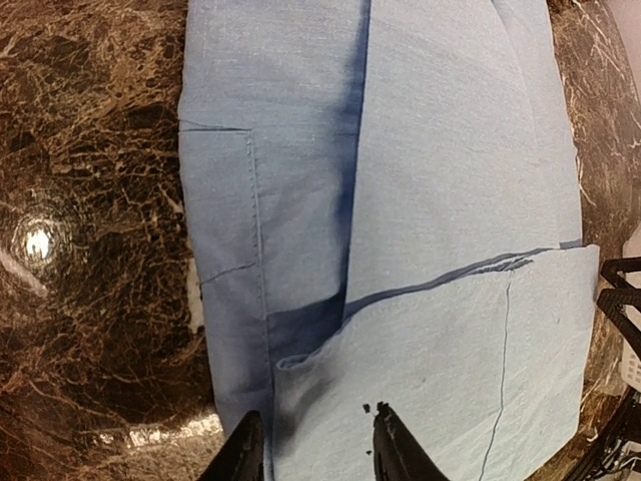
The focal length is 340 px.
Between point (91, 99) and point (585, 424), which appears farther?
point (585, 424)

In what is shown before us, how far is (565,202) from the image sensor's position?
19.4 centimetres

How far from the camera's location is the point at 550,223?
0.584 feet

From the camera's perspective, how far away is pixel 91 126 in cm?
9.5

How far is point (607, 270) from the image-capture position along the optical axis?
8.58 inches

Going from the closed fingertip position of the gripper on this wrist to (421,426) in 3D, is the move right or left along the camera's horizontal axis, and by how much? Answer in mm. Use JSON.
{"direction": "right", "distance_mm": 47}

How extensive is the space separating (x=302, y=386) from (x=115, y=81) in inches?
4.90

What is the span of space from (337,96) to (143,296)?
98 mm

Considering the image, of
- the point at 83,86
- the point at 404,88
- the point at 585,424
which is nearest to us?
the point at 83,86

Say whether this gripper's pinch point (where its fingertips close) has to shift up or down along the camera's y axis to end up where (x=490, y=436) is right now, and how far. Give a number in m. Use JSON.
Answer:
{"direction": "down", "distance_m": 0.057}

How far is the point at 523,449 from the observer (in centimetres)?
17.9

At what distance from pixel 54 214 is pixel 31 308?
0.03m

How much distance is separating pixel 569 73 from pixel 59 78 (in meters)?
0.36

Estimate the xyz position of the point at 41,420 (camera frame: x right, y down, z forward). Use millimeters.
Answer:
(-99, 65, 86)

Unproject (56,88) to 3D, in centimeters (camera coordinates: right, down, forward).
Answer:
(-8.9, -5.3, 8.8)

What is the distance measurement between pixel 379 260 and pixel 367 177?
0.099 feet

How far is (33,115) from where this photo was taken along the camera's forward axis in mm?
85

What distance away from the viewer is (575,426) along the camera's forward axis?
8.49 inches

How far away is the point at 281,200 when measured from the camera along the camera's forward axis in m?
0.11

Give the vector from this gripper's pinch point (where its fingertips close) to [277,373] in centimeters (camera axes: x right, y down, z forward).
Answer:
(-1.4, -1.0, 1.7)

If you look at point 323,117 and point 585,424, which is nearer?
point 323,117

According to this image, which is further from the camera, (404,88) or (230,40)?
(404,88)

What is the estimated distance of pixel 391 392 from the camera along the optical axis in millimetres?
127

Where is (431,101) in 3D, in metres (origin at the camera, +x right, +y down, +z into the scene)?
(0.052, -0.061, 0.135)

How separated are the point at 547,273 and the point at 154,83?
224 mm

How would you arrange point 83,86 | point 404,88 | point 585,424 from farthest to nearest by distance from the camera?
1. point 585,424
2. point 404,88
3. point 83,86

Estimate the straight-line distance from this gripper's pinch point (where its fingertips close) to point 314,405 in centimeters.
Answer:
2.0
